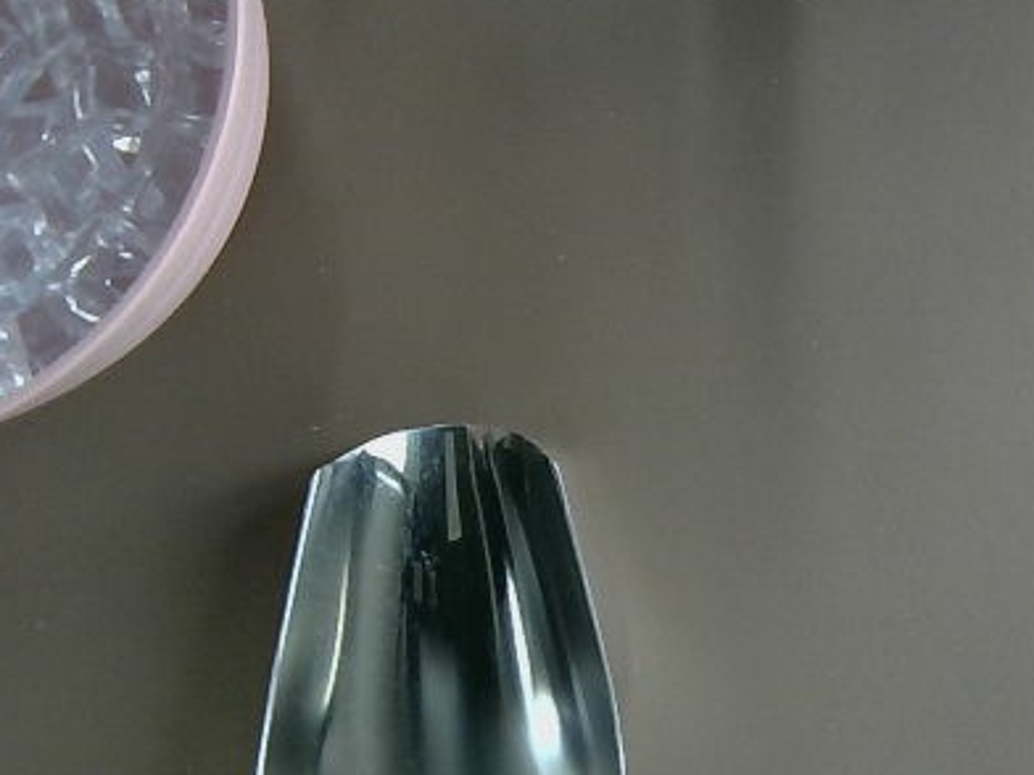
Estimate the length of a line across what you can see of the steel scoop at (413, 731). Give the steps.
Actual size ≈ 9.4 cm
Edge pixels: (265, 731), (618, 731)
Size in pixels = 618 - 265 = 353 px
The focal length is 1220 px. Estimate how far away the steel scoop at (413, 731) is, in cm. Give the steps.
Depth = focal length · actual size / size in pixels = 1220 · 9.4 / 353 = 32.5 cm
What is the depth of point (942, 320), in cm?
36.0
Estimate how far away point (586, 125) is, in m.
0.362
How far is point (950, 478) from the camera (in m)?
0.359
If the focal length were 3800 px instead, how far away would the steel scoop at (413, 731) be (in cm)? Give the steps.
Depth = focal length · actual size / size in pixels = 3800 · 9.4 / 353 = 101.2 cm
